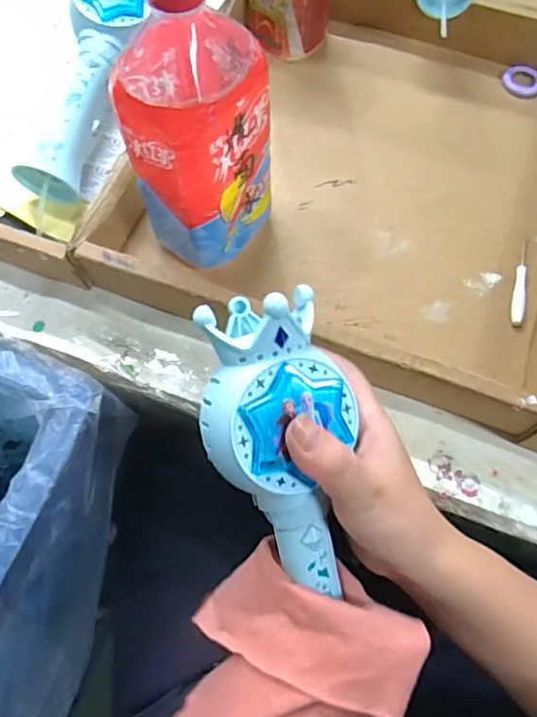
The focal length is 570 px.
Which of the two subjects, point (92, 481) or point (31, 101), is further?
point (31, 101)

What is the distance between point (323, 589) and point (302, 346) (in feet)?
0.42

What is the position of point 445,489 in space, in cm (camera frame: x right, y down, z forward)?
(12.4, 9.1, 40.0)

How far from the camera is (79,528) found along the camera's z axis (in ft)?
1.48

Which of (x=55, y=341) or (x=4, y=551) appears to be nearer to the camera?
(x=4, y=551)

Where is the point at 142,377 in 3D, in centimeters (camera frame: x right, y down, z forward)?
(-9.5, 1.4, 43.6)

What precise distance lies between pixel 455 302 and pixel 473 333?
0.03 meters

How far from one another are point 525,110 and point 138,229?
0.37 metres

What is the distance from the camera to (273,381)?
273 millimetres

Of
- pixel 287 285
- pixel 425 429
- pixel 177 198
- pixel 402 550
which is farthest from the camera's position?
pixel 287 285

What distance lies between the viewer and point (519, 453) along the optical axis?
403mm

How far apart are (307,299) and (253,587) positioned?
6.10 inches

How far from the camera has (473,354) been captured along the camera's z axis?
17.00 inches

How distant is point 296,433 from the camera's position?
0.26 meters

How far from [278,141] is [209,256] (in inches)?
6.26

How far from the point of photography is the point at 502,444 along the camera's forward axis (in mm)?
404

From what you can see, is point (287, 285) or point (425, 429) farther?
point (287, 285)

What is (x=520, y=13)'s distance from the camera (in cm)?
49.0

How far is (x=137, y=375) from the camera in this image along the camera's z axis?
43.6 centimetres

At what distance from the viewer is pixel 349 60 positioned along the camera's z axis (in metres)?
0.54

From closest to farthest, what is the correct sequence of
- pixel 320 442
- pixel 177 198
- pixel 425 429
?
1. pixel 320 442
2. pixel 177 198
3. pixel 425 429

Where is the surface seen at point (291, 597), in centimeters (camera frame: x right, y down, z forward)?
(1.2, 12.0, 29.2)

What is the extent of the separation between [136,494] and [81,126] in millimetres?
307
